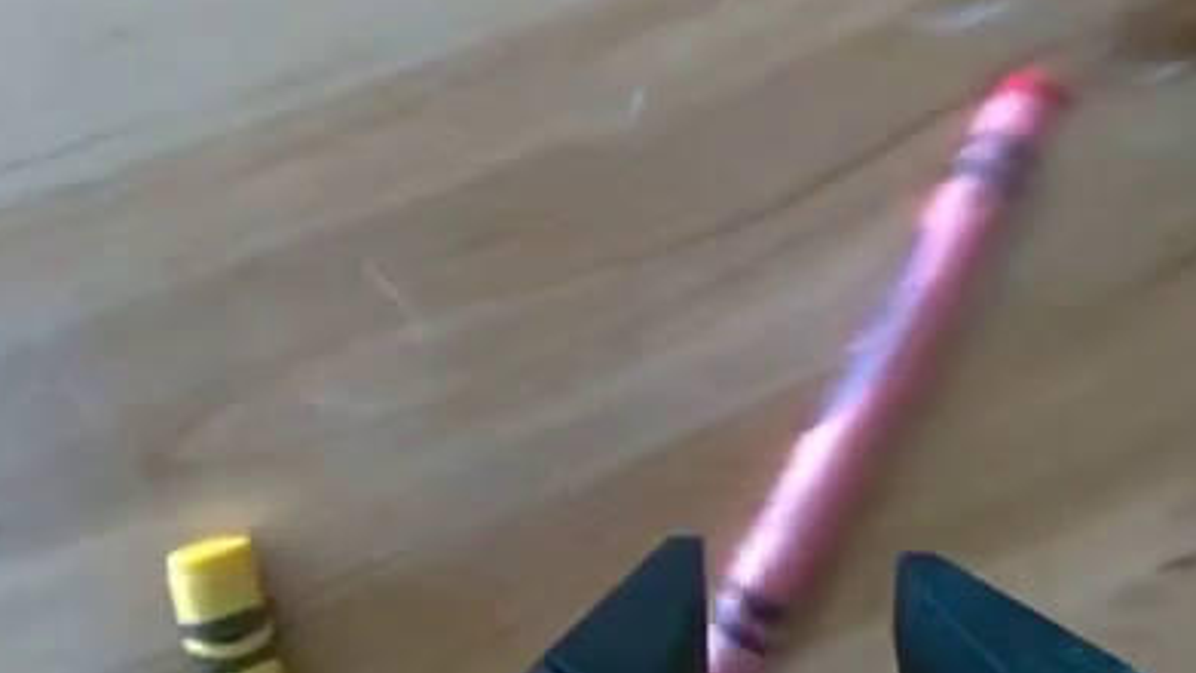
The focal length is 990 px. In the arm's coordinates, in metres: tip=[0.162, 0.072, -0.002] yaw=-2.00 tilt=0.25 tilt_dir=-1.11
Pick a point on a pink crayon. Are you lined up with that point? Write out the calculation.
Pink crayon: at (781, 555)
Where the gripper would land: (795, 542)
Error right in the image ≈ -0.001 m
Error up in the image ≈ -0.002 m
Image right, in the arm's axes = (cos(yaw), sin(yaw)) = (cos(-2.00), sin(-2.00)) = (-0.416, -0.909)
Image up, in the arm's axes = (-sin(yaw), cos(yaw)) = (0.909, -0.416)
Move = error right · image right + error up · image up = -0.001 · (-0.416, -0.909) + (-0.002) · (0.909, -0.416) = (-0.001, 0.002) m
Target = tip + move = (0.162, 0.072) + (-0.001, 0.002) = (0.161, 0.074) m
Distance to move = √((-0.001)² + 0.002²) = 0.002 m
Lined up (within 0.02 m)? 0.002 < 0.02, so yes
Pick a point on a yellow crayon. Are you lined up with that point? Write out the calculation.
Yellow crayon: at (209, 567)
Where the gripper would land: (795, 542)
Error right in the image ≈ -0.068 m
Error up in the image ≈ 0.001 m
Image right, in the arm's axes = (cos(yaw), sin(yaw)) = (cos(-2.00), sin(-2.00)) = (-0.416, -0.909)
Image up, in the arm's axes = (-sin(yaw), cos(yaw)) = (0.909, -0.416)
Move = error right · image right + error up · image up = -0.068 · (-0.416, -0.909) + 0.001 · (0.909, -0.416) = (0.029, 0.061) m
Target = tip + move = (0.162, 0.072) + (0.029, 0.061) = (0.191, 0.133) m
Distance to move = √(0.029² + 0.061²) = 0.068 m
Lined up (within 0.02 m)? 0.068 ≥ 0.02, so no
